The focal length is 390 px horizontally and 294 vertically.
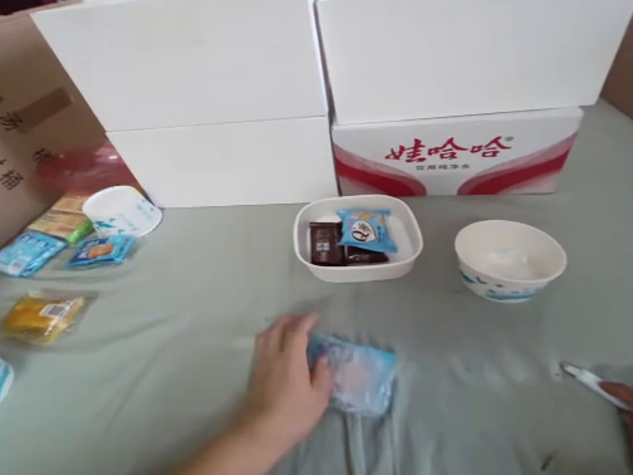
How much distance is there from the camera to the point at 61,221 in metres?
0.701

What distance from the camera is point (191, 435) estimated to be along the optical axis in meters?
0.449

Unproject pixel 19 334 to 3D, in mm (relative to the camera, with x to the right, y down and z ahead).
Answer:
(-396, 163, 558)

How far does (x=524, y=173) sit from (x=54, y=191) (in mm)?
873

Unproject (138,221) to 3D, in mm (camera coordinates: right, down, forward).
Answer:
(-304, -38, 669)

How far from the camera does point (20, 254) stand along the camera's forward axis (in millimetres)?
660

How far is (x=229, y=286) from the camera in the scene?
1.910 ft

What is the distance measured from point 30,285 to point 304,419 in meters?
0.507

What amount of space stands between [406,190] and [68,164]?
0.691 meters

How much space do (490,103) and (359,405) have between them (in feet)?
1.581

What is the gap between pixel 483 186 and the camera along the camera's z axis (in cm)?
64.6

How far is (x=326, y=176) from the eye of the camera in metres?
0.629

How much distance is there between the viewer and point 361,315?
0.537 m

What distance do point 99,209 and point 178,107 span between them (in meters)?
0.274

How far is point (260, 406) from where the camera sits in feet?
1.326

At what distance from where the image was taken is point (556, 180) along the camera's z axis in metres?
0.643

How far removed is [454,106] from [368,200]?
21.4 centimetres

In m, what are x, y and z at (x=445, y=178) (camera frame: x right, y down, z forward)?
(0.207, -0.127, 0.630)
